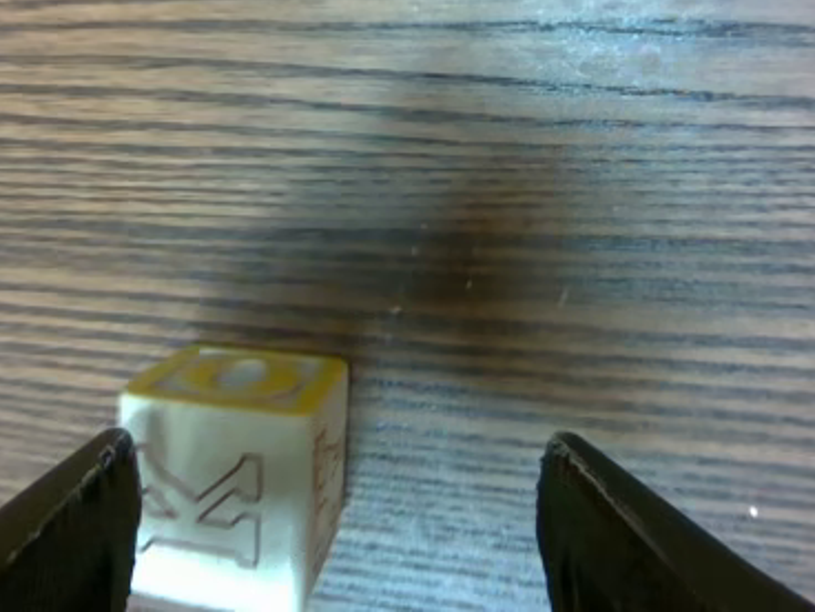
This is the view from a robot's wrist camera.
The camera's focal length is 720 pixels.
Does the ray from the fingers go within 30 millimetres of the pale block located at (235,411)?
Yes.
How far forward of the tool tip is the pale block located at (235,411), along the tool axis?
10 millimetres.
